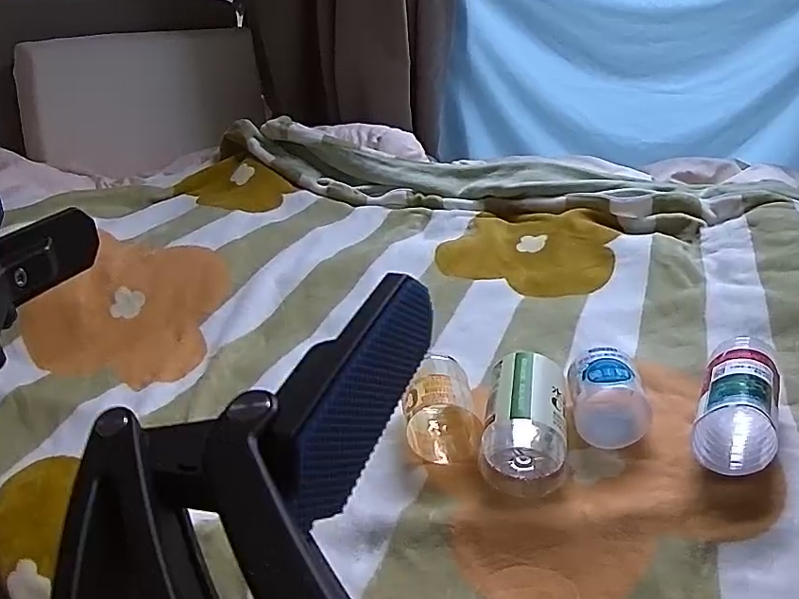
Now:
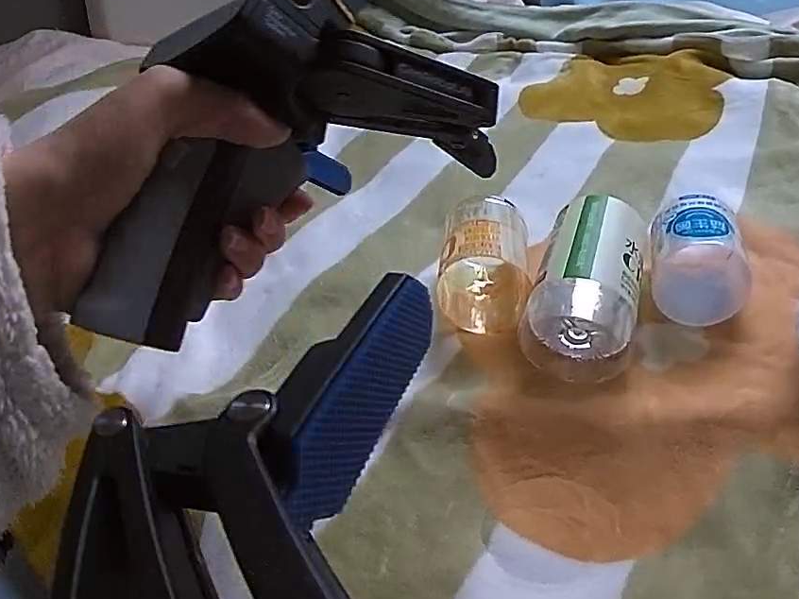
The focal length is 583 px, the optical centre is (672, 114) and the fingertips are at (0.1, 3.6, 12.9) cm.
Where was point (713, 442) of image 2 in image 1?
[638, 531]
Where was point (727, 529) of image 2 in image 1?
[659, 588]
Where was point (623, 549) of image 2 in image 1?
out of view
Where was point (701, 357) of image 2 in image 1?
[619, 473]
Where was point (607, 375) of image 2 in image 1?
[550, 489]
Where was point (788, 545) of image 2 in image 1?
[705, 595]
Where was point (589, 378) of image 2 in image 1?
[536, 493]
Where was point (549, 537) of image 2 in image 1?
out of view
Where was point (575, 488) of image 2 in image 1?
[540, 572]
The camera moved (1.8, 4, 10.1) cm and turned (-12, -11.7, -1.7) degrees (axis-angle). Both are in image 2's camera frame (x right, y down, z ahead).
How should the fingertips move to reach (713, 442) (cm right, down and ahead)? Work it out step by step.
In image 1: (638, 531)
Lens distortion: too large to triangulate
Depth by eye ≈ 24.5 cm
Right of the camera ≈ 2.0 cm
Down from the camera ≈ 15.6 cm
Offset = (right, down, depth) − fingertips = (2.0, 15.6, 24.5) − (0.1, 3.6, 12.9) = (1.9, 12.0, 11.6) cm
Would the fingertips close on that exact spot? no
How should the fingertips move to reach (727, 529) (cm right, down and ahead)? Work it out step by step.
In image 1: (659, 588)
Lens distortion: too large to triangulate
Depth by eye ≈ 19.8 cm
Right of the camera ≈ 2.3 cm
Down from the camera ≈ 17.4 cm
Offset = (right, down, depth) − fingertips = (2.3, 17.4, 19.8) − (0.1, 3.6, 12.9) = (2.2, 13.8, 6.9) cm
Would the fingertips close on that exact spot? no
